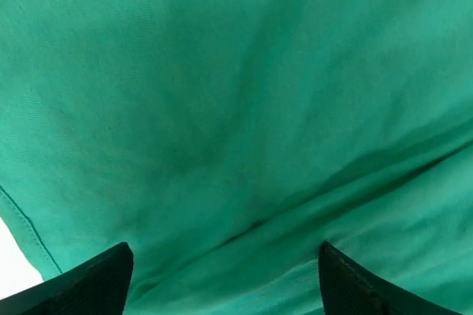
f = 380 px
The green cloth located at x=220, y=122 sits 5.0 centimeters from the gripper's fingertips.
